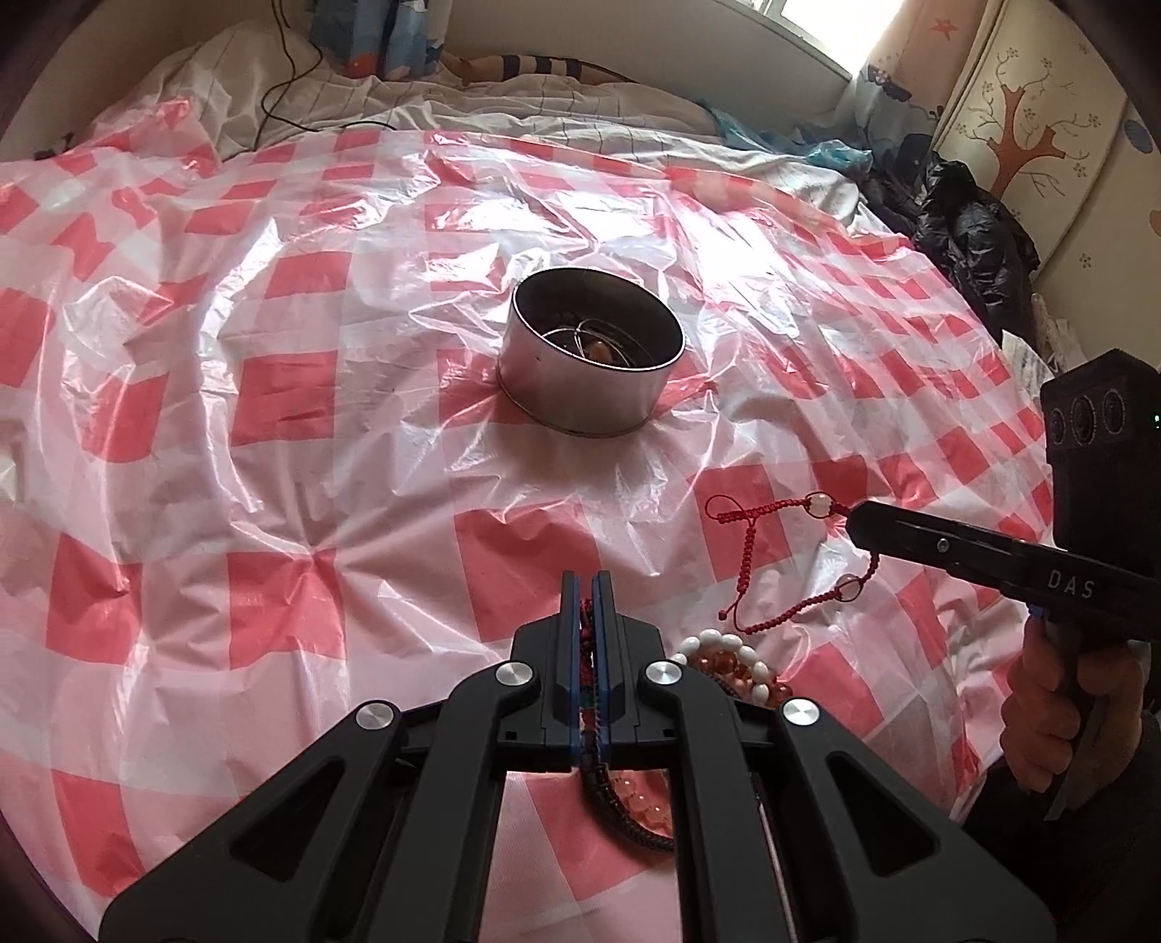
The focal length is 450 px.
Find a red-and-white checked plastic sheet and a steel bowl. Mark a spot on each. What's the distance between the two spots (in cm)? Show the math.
Red-and-white checked plastic sheet: pixel (276, 499), depth ~ 17.0 cm
Steel bowl: pixel (590, 332), depth ~ 26.5 cm
Gap in the image plane ~ 17.4 cm
Depth gap = 26.5 - 17.0 = 9.5 cm
Total distance = sqrt(gap in the image plane**2 + depth gap**2) = sqrt(17.4**2 + 9.5**2) = 19.8 cm
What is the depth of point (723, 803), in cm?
4.7
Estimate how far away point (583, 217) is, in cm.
39.2
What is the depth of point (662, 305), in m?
0.255
